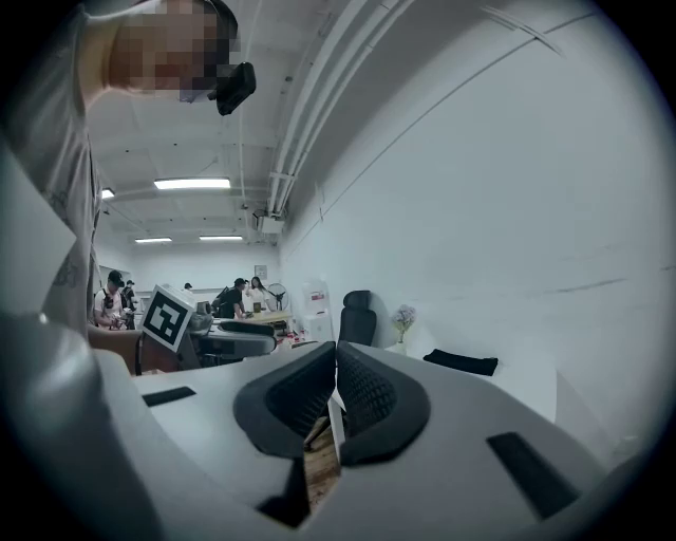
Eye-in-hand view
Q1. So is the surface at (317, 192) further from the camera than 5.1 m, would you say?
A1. no

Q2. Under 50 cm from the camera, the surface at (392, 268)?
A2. no

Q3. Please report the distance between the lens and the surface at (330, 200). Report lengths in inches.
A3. 73.5 in

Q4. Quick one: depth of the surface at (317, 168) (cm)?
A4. 217.1 cm

